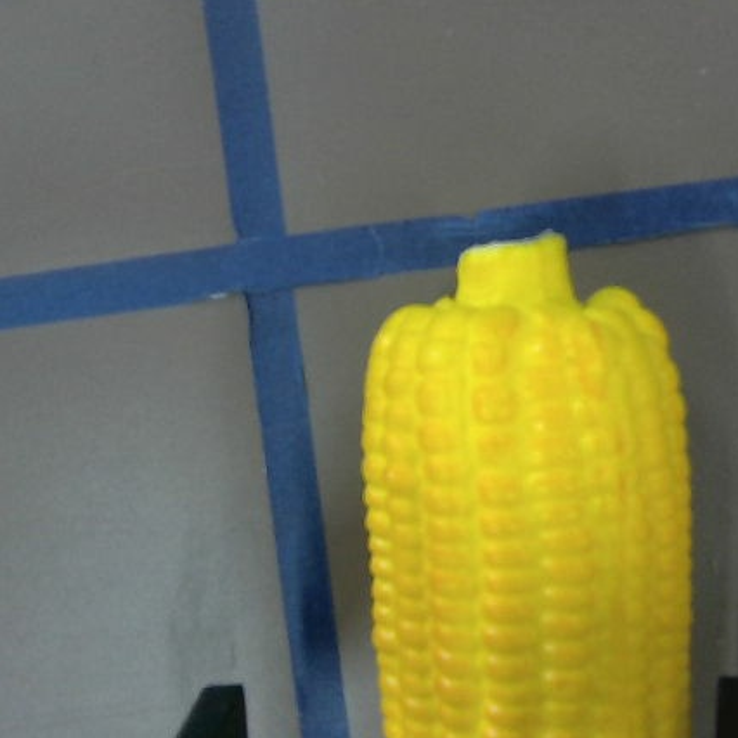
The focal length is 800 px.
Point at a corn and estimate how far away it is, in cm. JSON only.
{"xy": [527, 487], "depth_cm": 10.8}
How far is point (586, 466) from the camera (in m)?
0.108
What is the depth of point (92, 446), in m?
0.159
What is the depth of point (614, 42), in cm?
14.4
